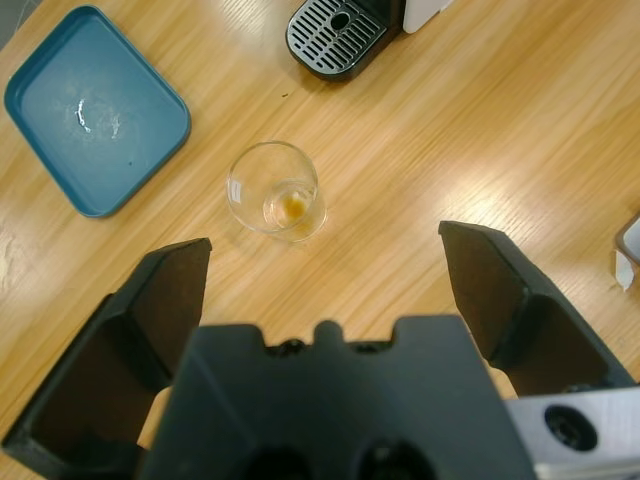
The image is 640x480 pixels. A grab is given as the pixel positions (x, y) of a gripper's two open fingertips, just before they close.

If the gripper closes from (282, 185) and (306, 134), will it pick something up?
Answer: Yes

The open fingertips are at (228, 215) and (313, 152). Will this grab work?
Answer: Yes

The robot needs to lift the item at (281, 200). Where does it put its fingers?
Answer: [[263, 241], [322, 176]]

